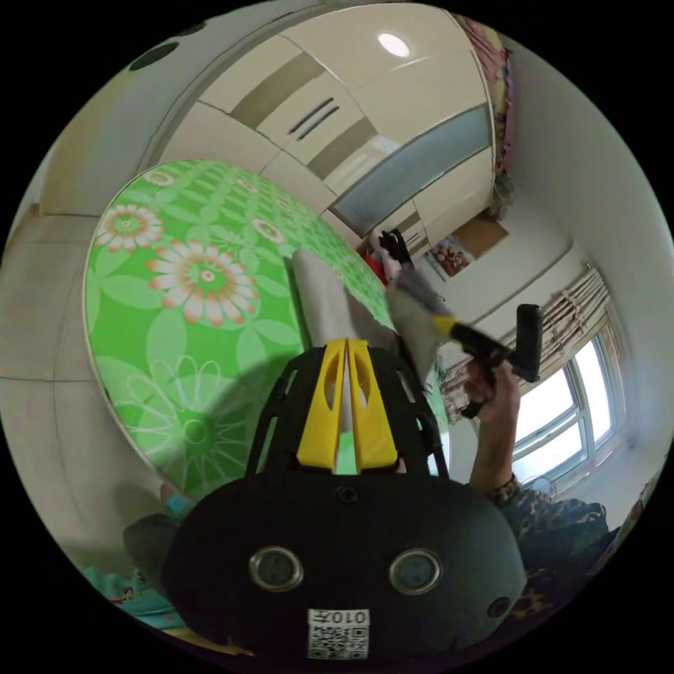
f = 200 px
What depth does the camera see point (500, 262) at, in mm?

Seen from the camera, point (500, 262) lies at a depth of 2146 mm.

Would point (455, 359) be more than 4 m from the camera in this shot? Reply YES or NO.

NO.

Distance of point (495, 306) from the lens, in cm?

Point (495, 306) has a depth from the camera of 221.1 cm.

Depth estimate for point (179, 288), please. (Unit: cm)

Point (179, 288) sits 17.6 cm from the camera.

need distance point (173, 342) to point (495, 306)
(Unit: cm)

As the crow flies, point (173, 342) to point (495, 306) is 314.2 cm.

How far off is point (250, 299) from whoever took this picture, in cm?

Point (250, 299) appears at a camera distance of 26.1 cm.

